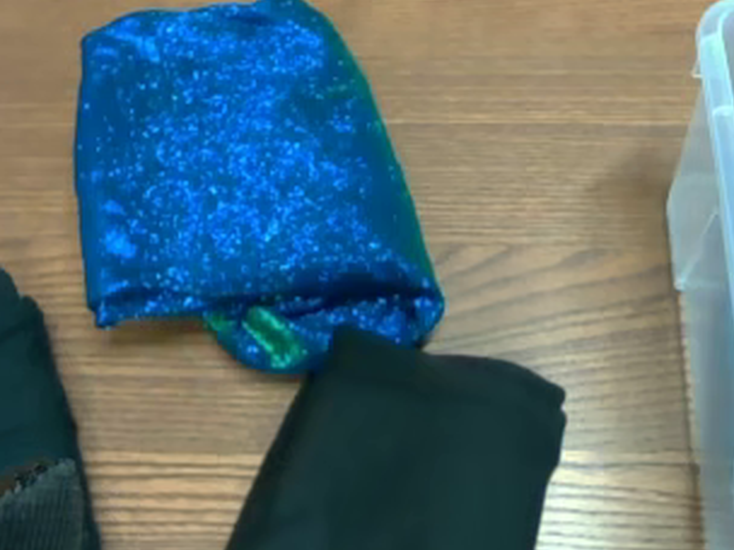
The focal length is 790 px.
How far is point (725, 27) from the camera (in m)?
0.37
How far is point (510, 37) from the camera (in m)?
0.54
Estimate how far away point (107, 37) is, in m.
0.44
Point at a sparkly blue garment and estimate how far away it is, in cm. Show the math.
Location: (247, 215)
Opposite edges: (80, 210), (398, 167)
Apparent span = √((398 − 80)² + (210 − 167)²) = 321 px
Real span ≈ 16.5 cm
Depth = focal length × real span ÷ apparent span = 790 × 16.5 ÷ 321 = 40.6 cm
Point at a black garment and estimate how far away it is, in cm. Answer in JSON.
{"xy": [382, 546], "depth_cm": 32.2}
